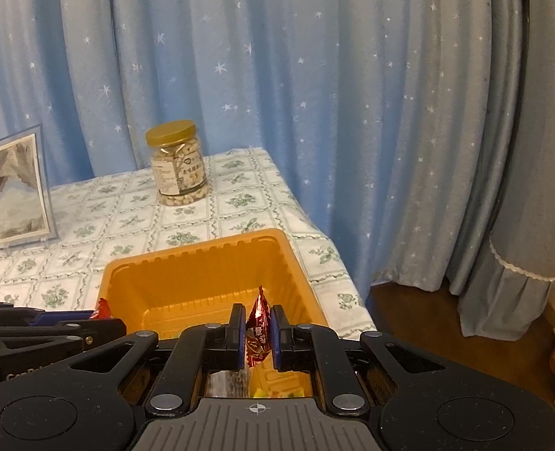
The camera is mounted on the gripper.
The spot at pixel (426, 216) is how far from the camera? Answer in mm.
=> 1128 millimeters
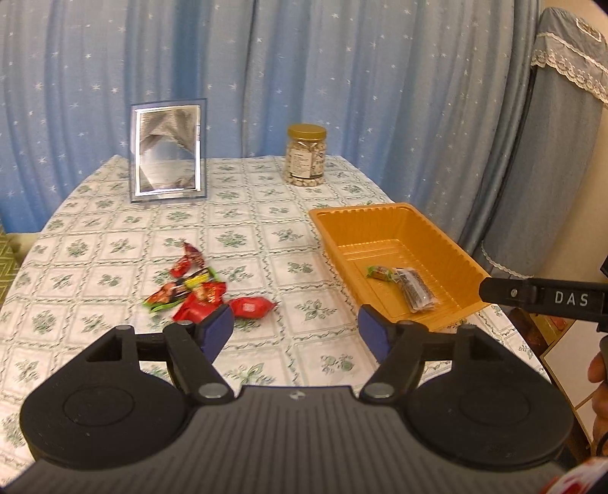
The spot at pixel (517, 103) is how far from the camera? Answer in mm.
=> 885 millimeters
